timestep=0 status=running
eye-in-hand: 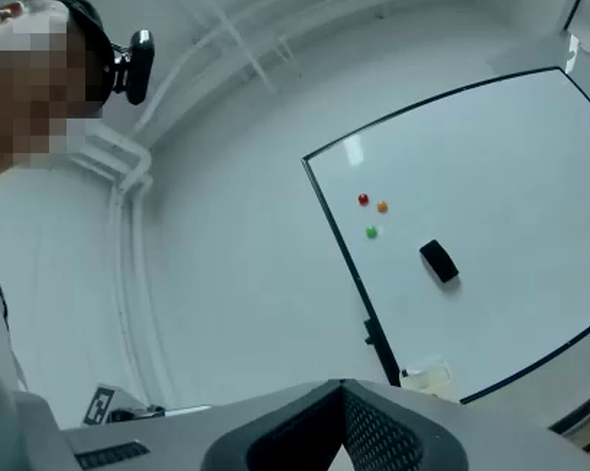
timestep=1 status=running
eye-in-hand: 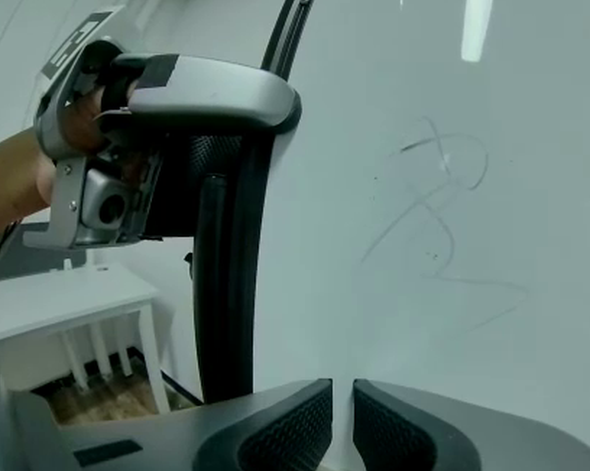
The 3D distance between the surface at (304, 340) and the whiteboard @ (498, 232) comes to 10.7 cm.
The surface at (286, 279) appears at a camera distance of 11.1 cm.
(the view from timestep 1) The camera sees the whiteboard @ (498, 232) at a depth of 6.9 cm.
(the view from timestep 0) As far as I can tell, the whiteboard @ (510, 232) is 40.7 cm from the camera.
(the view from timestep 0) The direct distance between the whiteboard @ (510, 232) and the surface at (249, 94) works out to 217.9 cm.
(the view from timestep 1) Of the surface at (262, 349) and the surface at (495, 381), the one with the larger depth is the surface at (262, 349).
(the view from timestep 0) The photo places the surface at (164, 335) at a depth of 163.0 cm.
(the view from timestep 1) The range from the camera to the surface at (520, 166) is 6.5 cm.
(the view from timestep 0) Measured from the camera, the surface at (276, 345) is 113.2 cm away.
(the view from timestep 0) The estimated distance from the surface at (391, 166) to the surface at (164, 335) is 198.7 cm.
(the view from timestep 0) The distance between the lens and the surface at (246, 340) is 123.2 cm.
